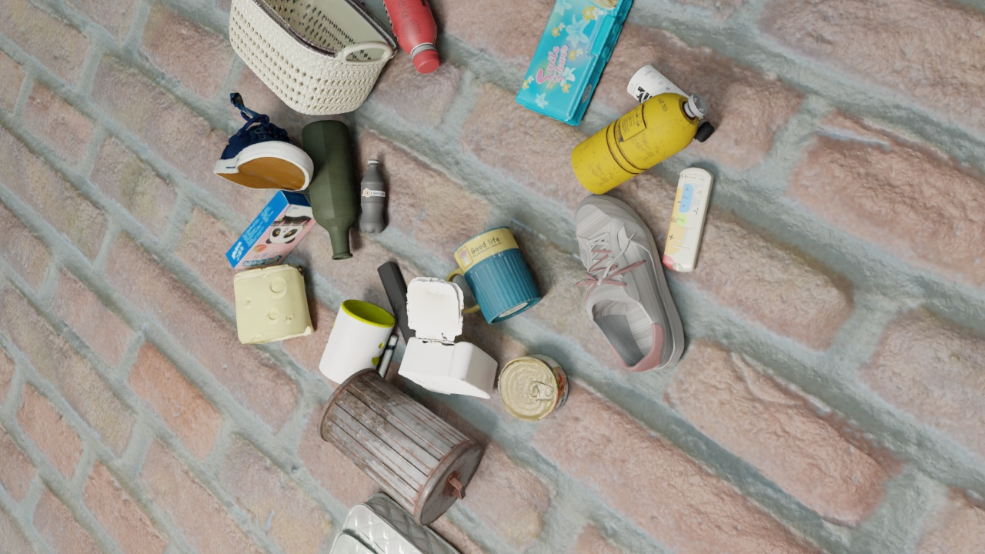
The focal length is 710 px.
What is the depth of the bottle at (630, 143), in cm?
82.1
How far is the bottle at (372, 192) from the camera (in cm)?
105.9
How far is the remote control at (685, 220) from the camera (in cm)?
84.7
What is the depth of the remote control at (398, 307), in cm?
104.5
